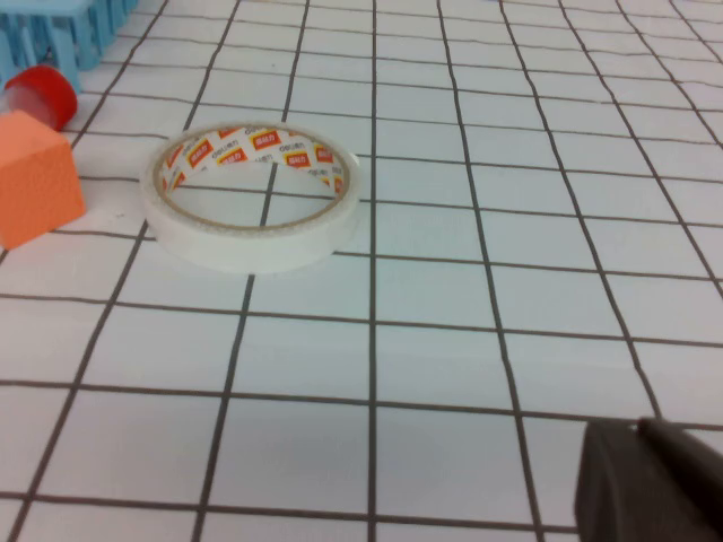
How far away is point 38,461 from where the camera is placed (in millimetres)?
229

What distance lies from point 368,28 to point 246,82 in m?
0.134

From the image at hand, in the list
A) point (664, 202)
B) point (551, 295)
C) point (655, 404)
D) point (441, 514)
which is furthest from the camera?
point (664, 202)

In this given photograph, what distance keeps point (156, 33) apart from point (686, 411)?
40.9cm

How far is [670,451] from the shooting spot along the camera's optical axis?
9.8 centimetres

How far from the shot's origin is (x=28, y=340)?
10.48 inches

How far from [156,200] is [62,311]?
0.063 metres

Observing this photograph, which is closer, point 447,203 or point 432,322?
point 432,322

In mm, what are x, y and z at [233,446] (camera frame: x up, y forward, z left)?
(-59, 241, 42)

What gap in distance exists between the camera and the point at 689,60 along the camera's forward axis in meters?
0.548

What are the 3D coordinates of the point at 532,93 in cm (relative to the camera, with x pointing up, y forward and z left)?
(12.9, 47.6, -12.5)

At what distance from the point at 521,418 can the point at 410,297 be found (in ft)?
0.241

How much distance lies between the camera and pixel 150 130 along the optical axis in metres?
0.390

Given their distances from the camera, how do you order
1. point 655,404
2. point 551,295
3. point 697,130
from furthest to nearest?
point 697,130, point 551,295, point 655,404

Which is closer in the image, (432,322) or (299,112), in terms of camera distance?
(432,322)

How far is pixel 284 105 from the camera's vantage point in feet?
1.406

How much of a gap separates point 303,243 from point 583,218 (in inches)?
6.28

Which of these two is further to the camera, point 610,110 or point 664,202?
point 610,110

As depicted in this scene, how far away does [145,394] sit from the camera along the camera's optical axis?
0.253 meters

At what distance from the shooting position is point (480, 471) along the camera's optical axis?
244 millimetres

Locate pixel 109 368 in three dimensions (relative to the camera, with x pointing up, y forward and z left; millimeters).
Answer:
(-34, 260, 92)

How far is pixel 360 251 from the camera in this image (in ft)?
1.071

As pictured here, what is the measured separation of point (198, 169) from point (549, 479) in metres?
0.227
